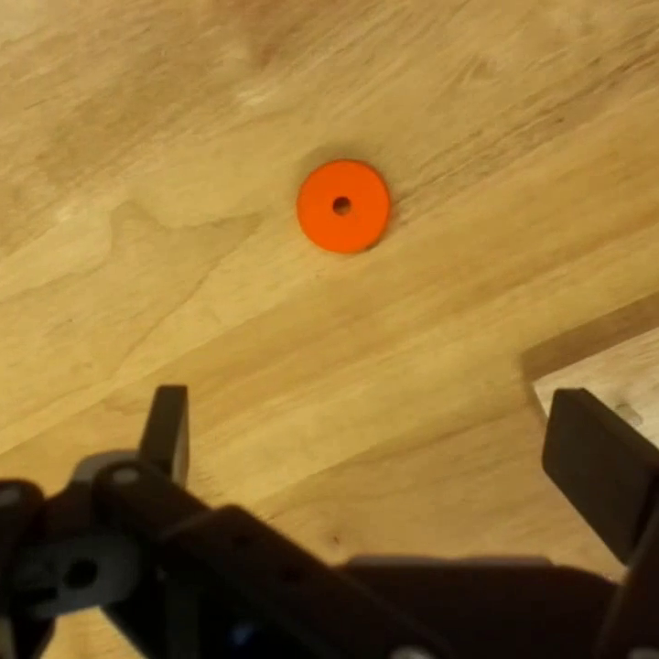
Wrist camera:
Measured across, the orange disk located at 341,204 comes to 1.5 in.
